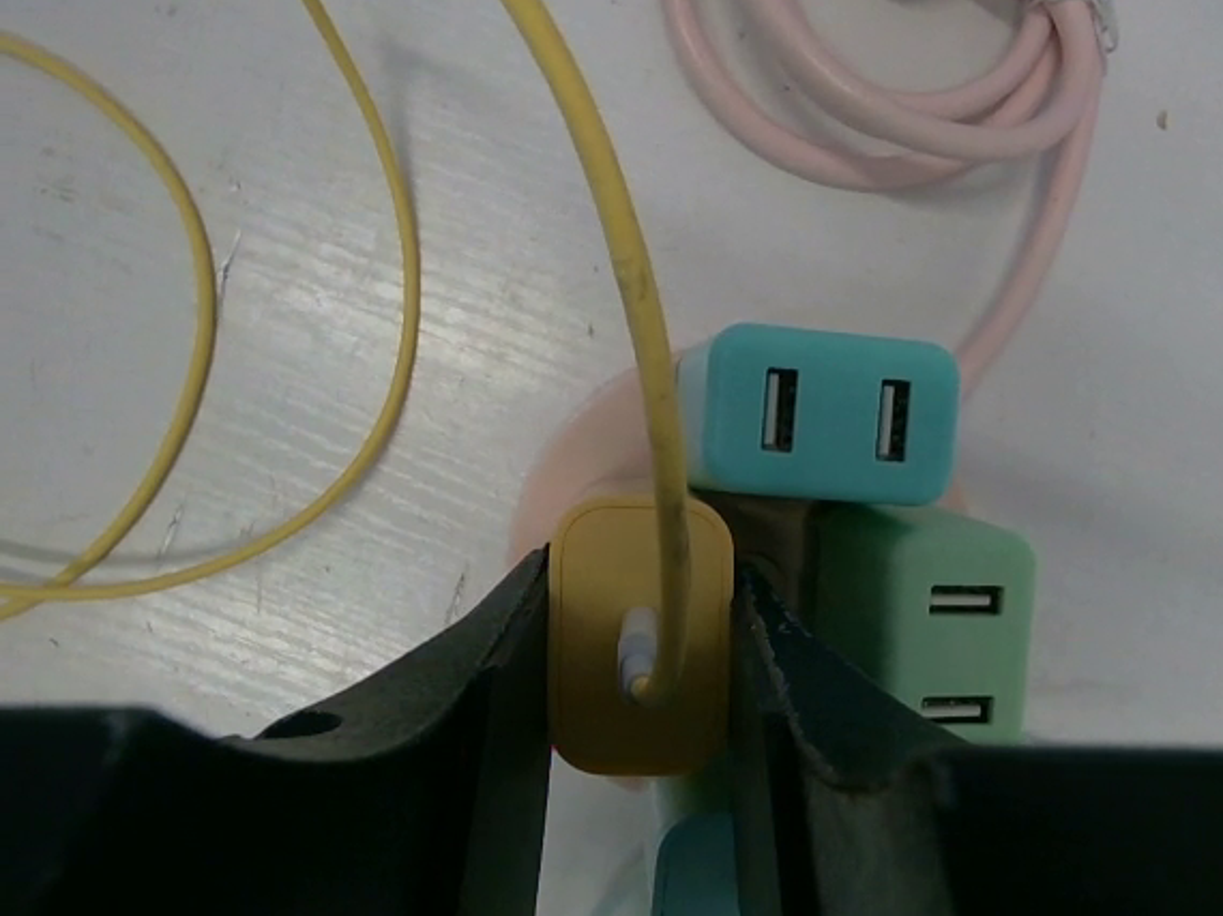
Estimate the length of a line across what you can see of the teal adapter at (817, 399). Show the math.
True size ≈ 2.6 cm
Edges: (807, 497), (824, 333)
Apparent size = √((824 - 807)² + (497 - 333)²) = 165 px
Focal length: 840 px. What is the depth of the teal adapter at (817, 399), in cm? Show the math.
Depth = focal length · true size / apparent size = 840 · 2.6 / 165 = 13.2 cm
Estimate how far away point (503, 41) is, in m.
0.18
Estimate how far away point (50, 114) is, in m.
0.18
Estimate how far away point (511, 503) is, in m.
0.19
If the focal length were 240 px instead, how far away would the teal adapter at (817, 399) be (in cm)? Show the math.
Depth = focal length · true size / apparent size = 240 · 2.6 / 165 = 3.8 cm
